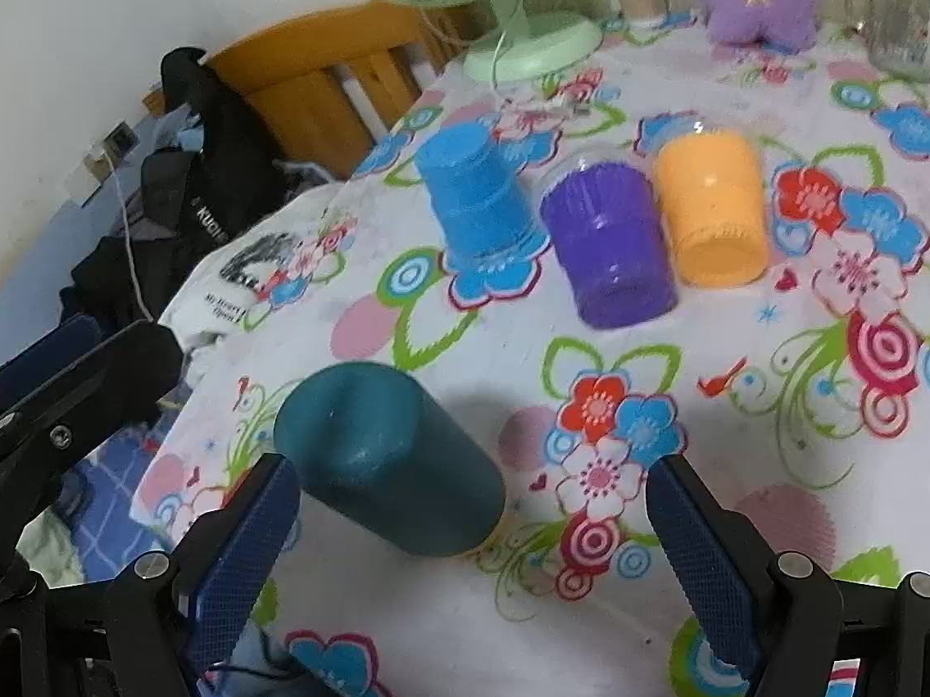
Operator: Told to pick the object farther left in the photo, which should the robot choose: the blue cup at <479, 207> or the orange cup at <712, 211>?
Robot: The blue cup
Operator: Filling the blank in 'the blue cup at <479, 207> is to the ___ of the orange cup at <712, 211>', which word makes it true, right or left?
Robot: Left
